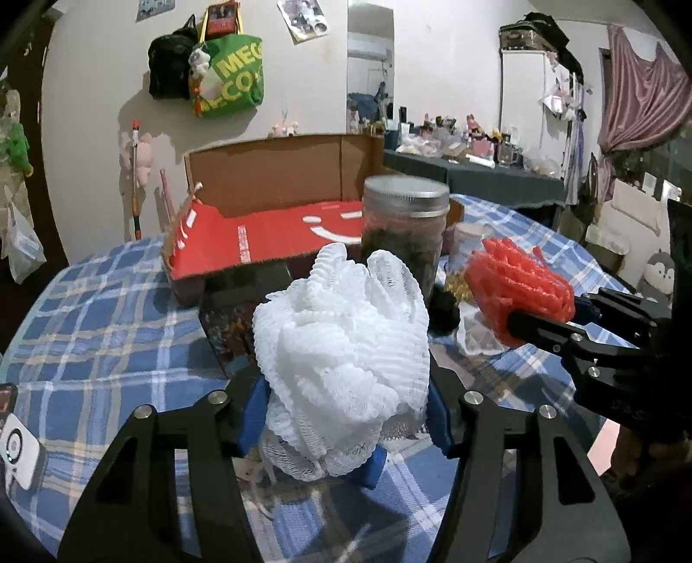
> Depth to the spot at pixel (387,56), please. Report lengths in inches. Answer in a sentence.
Along the camera's viewing axis, the spot at pixel (387,56) is 45 inches out.
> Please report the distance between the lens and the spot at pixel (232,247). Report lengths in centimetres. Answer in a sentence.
The range from the camera to the spot at pixel (232,247) is 36 centimetres.
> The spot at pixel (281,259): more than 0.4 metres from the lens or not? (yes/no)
no
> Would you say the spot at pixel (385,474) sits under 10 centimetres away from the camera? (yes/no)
no
